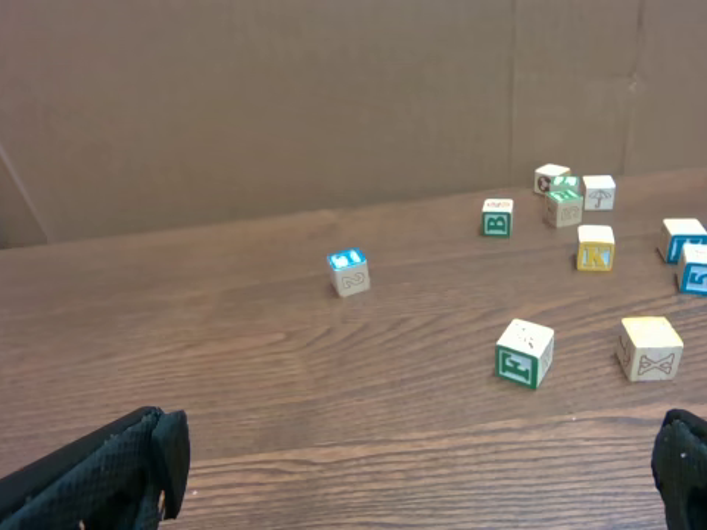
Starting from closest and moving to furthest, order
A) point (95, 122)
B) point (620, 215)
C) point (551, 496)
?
point (551, 496), point (620, 215), point (95, 122)

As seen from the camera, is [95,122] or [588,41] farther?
[95,122]

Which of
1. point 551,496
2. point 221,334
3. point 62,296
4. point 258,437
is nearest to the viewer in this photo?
point 551,496

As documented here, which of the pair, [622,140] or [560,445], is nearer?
[560,445]

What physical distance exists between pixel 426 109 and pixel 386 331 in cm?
31.0

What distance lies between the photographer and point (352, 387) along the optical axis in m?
0.343

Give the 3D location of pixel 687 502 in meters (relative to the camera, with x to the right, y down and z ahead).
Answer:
(0.058, 0.042, 0.077)

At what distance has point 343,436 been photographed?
307 millimetres

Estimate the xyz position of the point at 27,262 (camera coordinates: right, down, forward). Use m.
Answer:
(-0.403, -0.003, 0.635)

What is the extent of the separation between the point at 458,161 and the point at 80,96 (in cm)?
47.0

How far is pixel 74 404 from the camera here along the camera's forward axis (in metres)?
0.383

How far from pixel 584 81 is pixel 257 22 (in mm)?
383

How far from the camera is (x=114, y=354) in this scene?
431 millimetres

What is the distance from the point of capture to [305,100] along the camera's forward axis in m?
0.583

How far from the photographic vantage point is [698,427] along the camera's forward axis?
0.076 m

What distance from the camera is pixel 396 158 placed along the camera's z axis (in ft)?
1.995

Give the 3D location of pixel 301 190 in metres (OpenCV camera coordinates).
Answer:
(-0.067, -0.099, 0.645)

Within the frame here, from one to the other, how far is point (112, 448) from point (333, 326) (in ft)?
1.095

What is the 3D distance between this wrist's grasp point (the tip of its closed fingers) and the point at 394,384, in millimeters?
249

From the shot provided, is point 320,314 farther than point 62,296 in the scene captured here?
No

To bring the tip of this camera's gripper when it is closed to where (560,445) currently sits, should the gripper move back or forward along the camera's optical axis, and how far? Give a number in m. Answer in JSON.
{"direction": "forward", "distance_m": 0.175}

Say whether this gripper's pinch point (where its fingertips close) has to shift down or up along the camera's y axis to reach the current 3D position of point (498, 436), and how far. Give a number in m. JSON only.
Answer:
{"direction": "down", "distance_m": 0.071}

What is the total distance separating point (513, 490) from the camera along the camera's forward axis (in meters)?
0.252

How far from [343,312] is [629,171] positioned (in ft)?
1.437

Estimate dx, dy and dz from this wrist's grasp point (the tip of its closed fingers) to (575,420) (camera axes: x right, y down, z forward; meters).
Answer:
(0.128, 0.062, 0.188)

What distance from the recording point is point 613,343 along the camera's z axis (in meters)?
0.332

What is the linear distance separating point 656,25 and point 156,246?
64.1 cm
